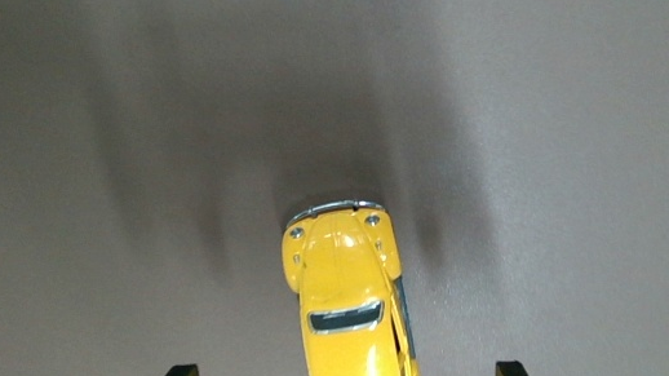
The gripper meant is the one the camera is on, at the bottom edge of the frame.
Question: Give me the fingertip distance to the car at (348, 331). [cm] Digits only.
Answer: 1.5

